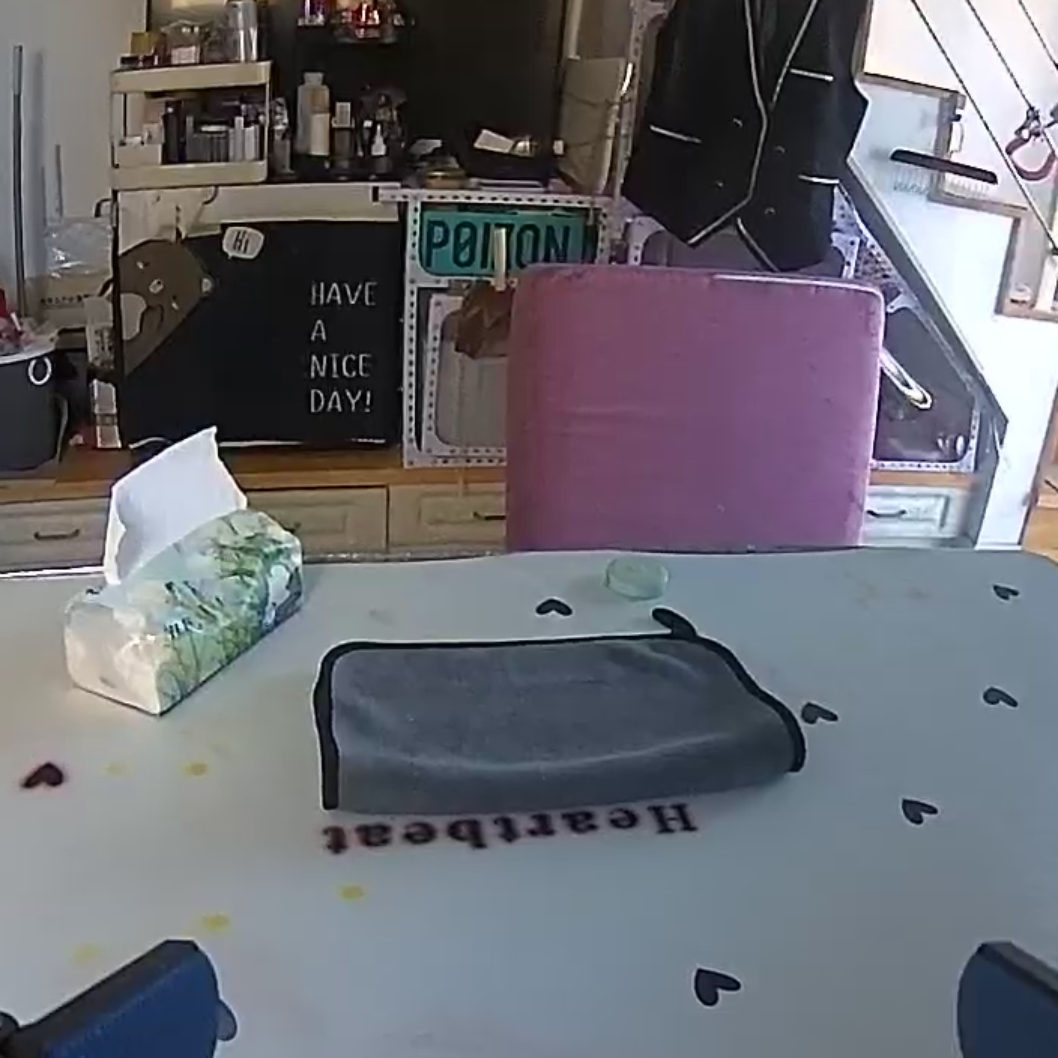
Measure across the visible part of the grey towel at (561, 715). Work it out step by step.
Real size ≈ 29.3 cm
Endpoints: (319, 741), (767, 694)
Size in the image = √((767 - 319)² + (741 - 694)²) = 450 px
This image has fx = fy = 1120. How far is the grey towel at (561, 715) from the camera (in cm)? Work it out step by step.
Depth = focal length × real size / size in the image = 1120 × 29.3 / 450 = 72.9 cm
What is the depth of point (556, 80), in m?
2.299
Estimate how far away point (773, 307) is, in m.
2.043
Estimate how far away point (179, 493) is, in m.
0.732
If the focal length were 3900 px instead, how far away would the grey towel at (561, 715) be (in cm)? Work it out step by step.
Depth = focal length × real size / size in the image = 3900 × 29.3 / 450 = 253.9 cm
